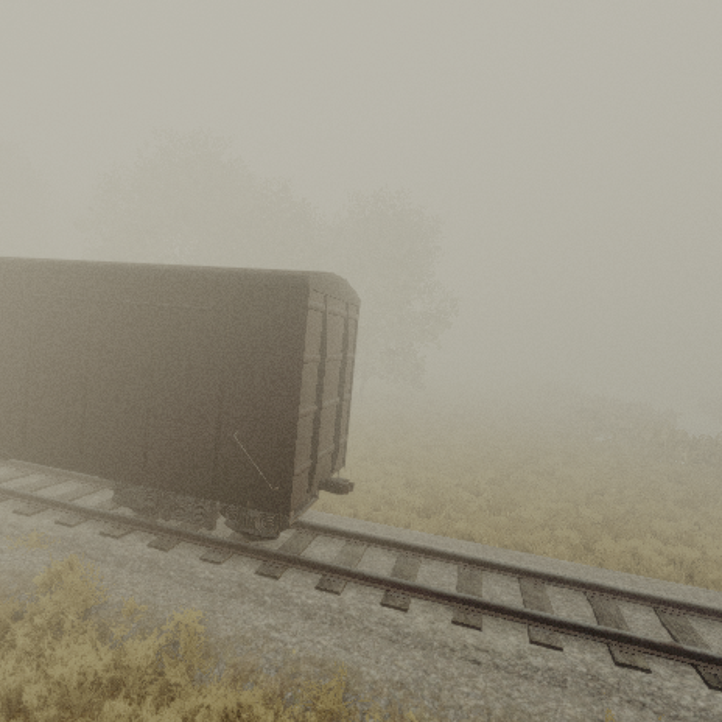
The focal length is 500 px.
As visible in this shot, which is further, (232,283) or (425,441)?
(425,441)

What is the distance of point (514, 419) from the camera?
3188 cm

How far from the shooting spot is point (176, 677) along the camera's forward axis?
5.89 metres

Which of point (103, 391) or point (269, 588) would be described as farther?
point (103, 391)

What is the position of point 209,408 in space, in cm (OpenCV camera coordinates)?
(-247, 76, 785)

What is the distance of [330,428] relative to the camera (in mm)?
9610

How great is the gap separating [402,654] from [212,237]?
28.9 metres

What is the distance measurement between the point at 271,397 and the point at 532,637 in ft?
16.4

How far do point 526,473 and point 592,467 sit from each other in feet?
9.59

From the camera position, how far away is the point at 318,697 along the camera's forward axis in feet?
19.5

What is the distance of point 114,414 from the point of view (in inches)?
325

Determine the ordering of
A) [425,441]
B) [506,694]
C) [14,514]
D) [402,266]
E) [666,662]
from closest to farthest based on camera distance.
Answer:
1. [506,694]
2. [666,662]
3. [14,514]
4. [425,441]
5. [402,266]

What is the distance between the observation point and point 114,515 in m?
9.08

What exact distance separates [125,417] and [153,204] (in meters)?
26.9

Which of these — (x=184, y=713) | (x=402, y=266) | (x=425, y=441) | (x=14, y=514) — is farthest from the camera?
(x=402, y=266)

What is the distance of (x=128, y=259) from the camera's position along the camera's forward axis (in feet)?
96.3

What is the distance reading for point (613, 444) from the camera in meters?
25.7

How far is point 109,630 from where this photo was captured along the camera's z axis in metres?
6.58

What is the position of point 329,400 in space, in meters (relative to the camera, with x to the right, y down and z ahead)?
(-0.62, 0.73, 9.21)

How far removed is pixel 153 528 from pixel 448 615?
5.36 meters

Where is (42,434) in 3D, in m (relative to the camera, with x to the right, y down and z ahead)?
(-5.82, 1.35, 8.61)

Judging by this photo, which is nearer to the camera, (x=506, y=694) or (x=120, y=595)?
(x=506, y=694)
